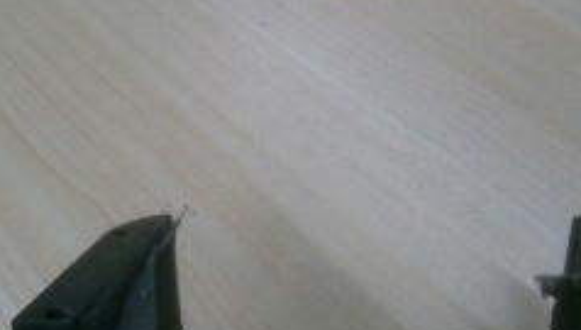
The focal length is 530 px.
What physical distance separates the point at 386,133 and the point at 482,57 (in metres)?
0.033

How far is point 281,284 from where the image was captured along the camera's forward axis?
12.7 centimetres

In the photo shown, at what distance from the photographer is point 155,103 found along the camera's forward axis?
6.11 inches

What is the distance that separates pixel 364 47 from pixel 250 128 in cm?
3.9

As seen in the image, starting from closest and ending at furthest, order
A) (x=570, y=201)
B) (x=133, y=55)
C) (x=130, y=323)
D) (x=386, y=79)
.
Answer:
(x=130, y=323)
(x=570, y=201)
(x=386, y=79)
(x=133, y=55)

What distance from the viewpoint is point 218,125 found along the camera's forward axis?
0.148 meters

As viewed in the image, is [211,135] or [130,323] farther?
[211,135]

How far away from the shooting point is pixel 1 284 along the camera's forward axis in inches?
5.57

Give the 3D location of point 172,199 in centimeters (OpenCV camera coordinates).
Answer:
(-3.1, 0.9, 14.2)

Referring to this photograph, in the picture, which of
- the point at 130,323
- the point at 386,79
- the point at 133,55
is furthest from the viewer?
the point at 133,55

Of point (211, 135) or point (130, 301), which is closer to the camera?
point (130, 301)

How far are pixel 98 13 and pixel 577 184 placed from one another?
0.147 m

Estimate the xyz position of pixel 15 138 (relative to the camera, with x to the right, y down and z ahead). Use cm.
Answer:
(-8.0, -0.8, 16.0)

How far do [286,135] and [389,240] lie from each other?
0.039 m

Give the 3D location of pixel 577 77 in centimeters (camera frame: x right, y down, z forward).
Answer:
(7.3, -2.2, 13.2)

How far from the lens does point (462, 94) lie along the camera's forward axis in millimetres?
137

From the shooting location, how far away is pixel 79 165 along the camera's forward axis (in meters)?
0.152

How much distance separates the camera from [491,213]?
0.124 metres

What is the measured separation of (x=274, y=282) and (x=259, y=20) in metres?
0.078

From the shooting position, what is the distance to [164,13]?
16.8 cm

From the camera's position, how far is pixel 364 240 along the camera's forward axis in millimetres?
128

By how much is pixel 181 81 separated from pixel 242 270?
5.9cm

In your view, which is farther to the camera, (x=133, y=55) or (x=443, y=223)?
(x=133, y=55)
